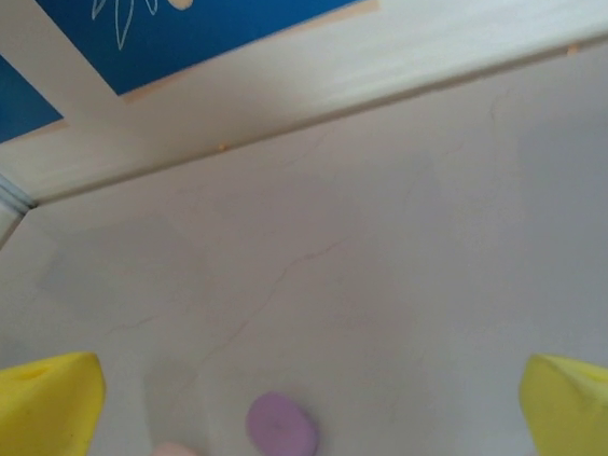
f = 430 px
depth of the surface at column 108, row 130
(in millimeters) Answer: Approximately 694 mm.
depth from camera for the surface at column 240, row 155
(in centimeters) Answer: Approximately 63.2 cm.
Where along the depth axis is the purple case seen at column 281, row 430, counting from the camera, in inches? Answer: Approximately 12.4 in.
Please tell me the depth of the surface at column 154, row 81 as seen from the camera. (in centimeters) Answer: Approximately 60.9 cm.
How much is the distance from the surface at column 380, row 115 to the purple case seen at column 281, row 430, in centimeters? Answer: Approximately 39.4 cm.
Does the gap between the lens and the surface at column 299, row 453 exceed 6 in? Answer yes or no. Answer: Yes.
